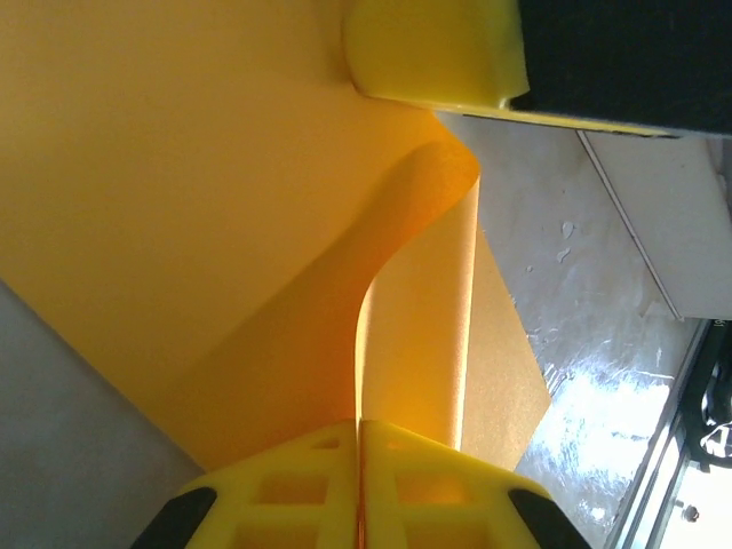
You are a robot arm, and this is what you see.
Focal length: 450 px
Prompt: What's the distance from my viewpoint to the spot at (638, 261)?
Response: 0.221 m.

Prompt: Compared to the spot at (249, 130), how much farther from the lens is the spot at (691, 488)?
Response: 0.206 m.

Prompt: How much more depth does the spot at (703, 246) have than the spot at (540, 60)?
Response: 0.131 m.

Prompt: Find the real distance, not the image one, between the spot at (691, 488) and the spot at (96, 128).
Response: 0.378 m.

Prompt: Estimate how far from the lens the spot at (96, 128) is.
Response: 0.070 m.

